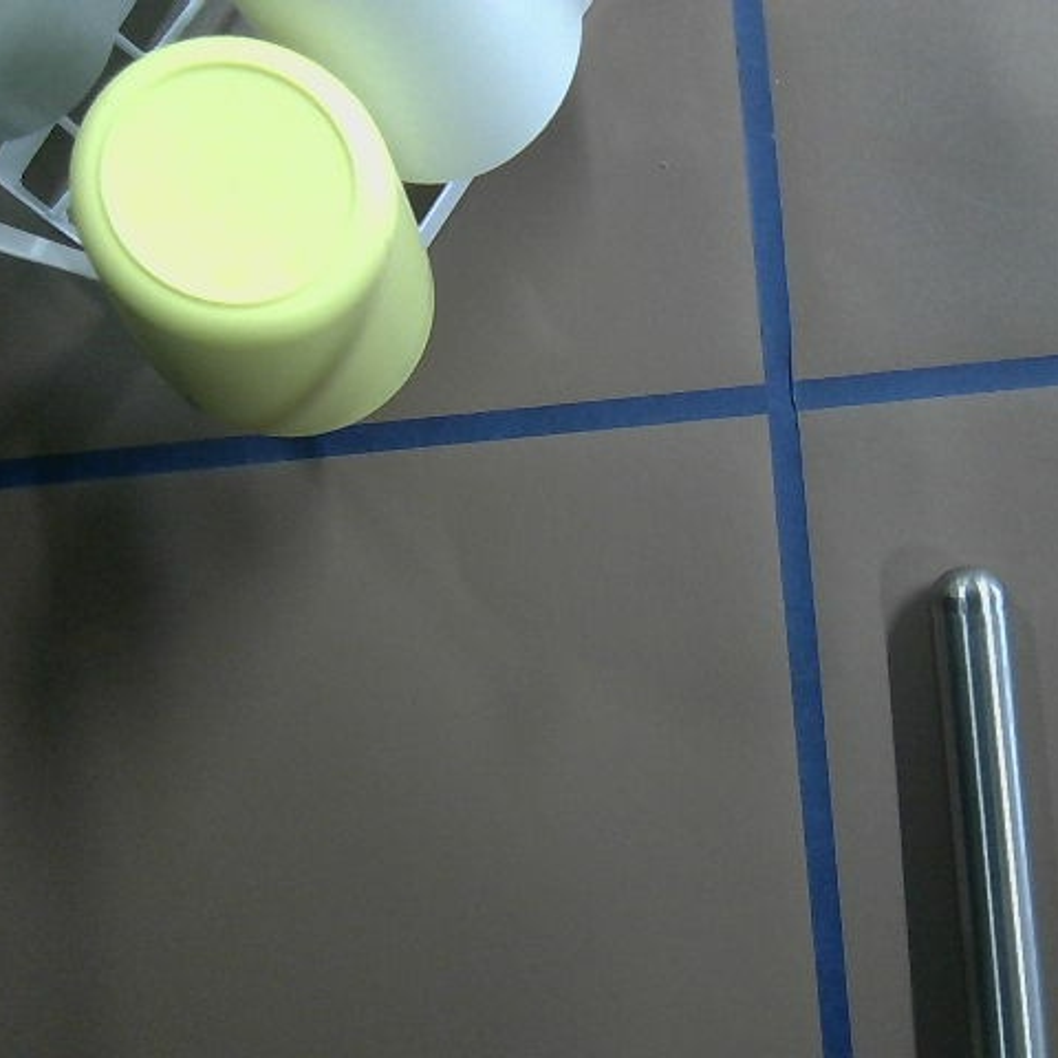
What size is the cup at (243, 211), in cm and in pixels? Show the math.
True size: about 8.9 cm
Edge pixels: (158, 52), (354, 419)
Size in pixels = sqrt((354 - 158)^2 + (419 - 52)^2) = 416 px
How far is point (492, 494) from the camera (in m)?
0.340
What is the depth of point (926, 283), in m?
0.329
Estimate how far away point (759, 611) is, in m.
0.337
